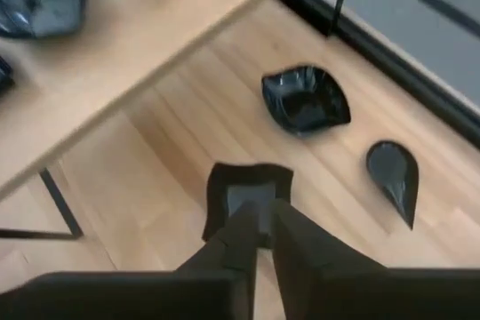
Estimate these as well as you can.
Work out where to send the fingers, relative to themselves, to reach the wavy dish located at (304,99). [centimetres] Answer: Right by 6.5 cm, up by 0.7 cm, forward by 23.8 cm.
How far am I from the small square dish located at (249,190), measured at the fingertips? [centimetres] Answer: 20.8 cm.
How far is the teardrop dish located at (393,179) laterally from where the fingertips are? [centimetres] Answer: Right by 15.0 cm.
Approach-axis distance from fingertips to the teardrop dish located at (393,179), please. [centimetres] Answer: 17.6 cm.
